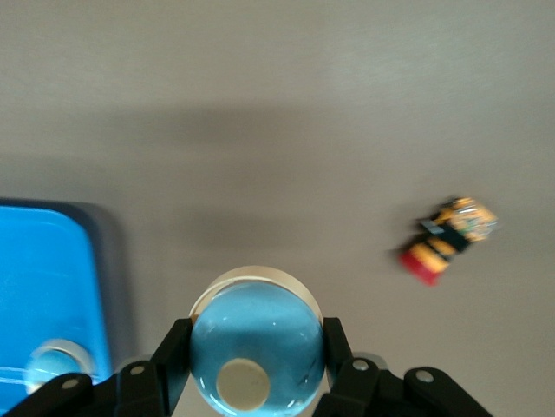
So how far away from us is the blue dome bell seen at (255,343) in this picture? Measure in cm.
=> 12cm.
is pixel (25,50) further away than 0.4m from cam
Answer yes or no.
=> No.
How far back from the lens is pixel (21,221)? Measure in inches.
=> 13in.
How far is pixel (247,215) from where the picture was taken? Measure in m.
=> 0.31m.
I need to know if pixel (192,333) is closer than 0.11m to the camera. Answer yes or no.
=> No.
